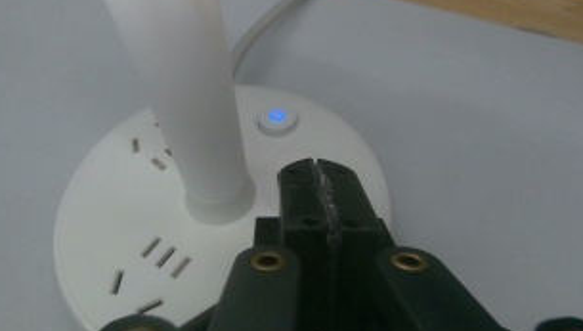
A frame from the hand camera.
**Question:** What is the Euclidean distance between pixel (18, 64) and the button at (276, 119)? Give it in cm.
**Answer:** 17.7 cm

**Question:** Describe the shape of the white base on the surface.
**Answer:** The white base is a flat, round disc.

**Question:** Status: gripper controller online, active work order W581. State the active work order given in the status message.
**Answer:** The active work order is W581.

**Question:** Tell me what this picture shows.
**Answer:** A dark gripper with closed jaws is in front of a round white base that has outlet slots, an upright white column and a glowing blue light.

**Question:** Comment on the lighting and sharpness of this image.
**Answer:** Dim, soft and slightly blurry.

